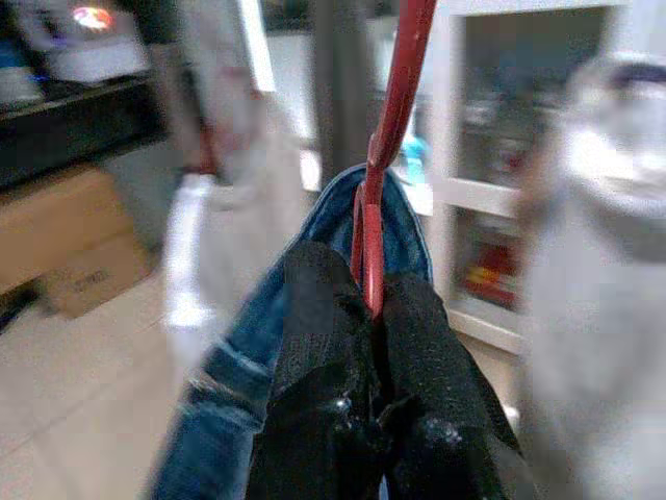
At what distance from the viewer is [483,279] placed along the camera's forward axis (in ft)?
3.53

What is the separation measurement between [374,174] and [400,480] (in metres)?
0.05

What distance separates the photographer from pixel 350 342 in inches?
2.56

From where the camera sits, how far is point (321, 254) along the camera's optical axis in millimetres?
92

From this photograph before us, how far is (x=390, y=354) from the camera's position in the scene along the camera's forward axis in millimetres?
67

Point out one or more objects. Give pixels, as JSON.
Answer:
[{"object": "thin red plastic hanger", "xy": [387, 136]}]

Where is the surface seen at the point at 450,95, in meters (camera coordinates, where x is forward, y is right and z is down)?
(0.826, 0.230, -0.293)

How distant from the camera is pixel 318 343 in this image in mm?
65

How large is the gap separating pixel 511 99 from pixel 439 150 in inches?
6.76

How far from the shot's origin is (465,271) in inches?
42.98

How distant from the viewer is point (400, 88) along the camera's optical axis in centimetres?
6.9

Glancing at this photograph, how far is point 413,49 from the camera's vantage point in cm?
6.5

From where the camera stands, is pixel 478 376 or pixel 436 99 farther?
pixel 436 99

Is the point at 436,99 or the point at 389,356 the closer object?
the point at 389,356

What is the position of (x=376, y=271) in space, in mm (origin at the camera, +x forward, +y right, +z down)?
(84, 9, 5)

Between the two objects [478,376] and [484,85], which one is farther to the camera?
[484,85]

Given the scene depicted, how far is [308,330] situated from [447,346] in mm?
22

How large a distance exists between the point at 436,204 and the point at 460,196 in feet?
0.21
